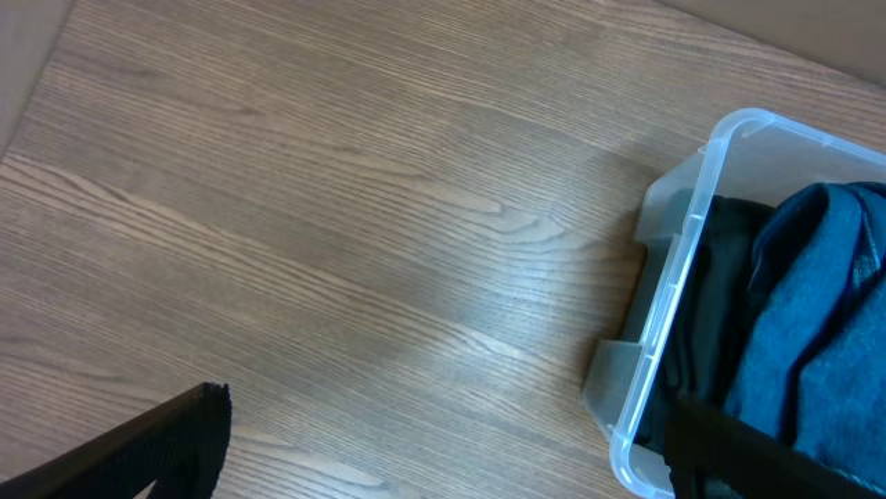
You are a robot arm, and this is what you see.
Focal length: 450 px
### If the hand keeps moving straight where it points, how far until the fingertips are level with the container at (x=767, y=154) (centimeters)?
27.3

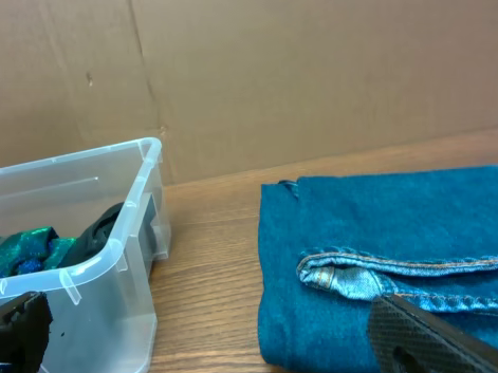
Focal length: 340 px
### If the hand keeps moving straight where it points, how far until the fingertips are level with the container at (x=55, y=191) (centimeters)?
36.1

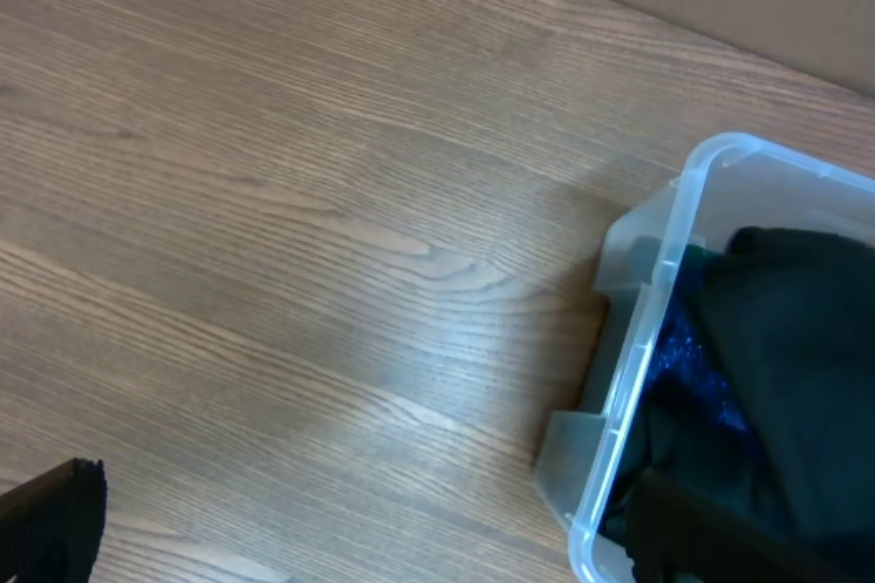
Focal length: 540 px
### If the hand keeps moving straight where it points, how far until the fingertips are level with the container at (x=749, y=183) (centimeters)?
26.8

